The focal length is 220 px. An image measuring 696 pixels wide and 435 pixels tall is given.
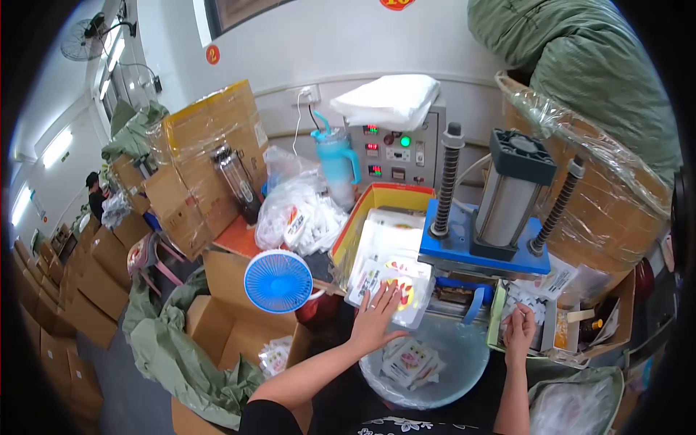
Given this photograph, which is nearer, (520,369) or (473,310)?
(520,369)

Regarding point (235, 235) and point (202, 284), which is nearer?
point (235, 235)

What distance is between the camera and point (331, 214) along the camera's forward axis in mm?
693

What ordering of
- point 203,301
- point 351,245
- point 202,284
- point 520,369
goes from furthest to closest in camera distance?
1. point 202,284
2. point 203,301
3. point 351,245
4. point 520,369

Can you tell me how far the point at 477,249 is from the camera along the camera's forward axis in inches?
11.47

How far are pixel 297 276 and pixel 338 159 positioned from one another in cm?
36.3

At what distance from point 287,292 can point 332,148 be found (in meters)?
0.417

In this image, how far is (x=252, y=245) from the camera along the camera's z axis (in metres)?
0.721

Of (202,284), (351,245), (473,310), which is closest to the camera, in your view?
(473,310)

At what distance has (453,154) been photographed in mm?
238

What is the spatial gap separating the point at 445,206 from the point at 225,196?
75.0 cm

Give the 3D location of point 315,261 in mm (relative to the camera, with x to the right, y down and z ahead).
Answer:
(-103, 117, 628)

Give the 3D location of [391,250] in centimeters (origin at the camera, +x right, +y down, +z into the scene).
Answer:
(10.4, 7.6, 56.5)

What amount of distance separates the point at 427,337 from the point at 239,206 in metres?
0.830

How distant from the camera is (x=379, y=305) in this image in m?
0.472

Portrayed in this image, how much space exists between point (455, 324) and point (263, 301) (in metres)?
0.526

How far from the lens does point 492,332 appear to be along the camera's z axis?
37.0cm

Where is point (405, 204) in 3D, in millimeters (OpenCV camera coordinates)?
(170, -52, 691)

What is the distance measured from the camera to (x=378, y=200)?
720 mm

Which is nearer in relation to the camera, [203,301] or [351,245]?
[351,245]

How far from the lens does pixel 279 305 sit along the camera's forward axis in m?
0.504

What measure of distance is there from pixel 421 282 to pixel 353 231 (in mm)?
240

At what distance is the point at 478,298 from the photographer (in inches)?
16.26
